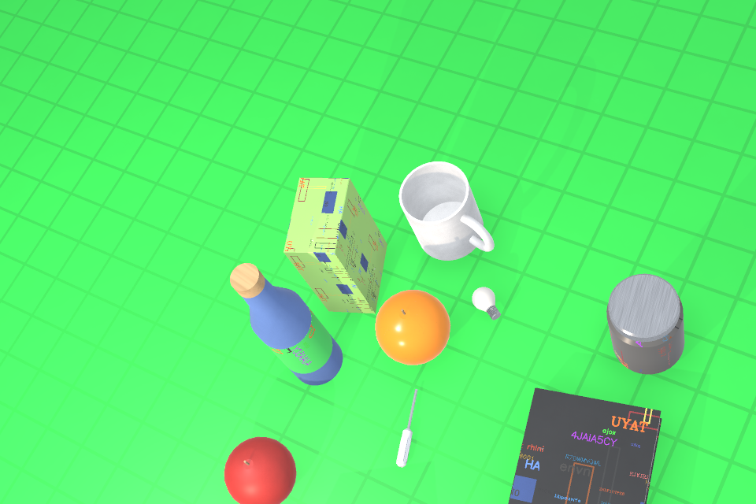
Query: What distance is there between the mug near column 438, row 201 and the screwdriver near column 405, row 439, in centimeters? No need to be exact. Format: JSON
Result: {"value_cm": 29}
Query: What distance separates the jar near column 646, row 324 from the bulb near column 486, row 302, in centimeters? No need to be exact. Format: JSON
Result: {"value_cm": 20}
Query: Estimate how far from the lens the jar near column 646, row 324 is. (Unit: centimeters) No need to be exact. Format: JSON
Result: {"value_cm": 105}
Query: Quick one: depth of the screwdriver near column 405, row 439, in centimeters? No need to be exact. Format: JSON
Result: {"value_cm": 117}
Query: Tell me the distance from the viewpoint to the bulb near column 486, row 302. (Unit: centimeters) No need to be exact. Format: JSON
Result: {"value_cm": 120}
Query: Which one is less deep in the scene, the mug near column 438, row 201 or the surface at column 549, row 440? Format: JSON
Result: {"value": "surface at column 549, row 440"}
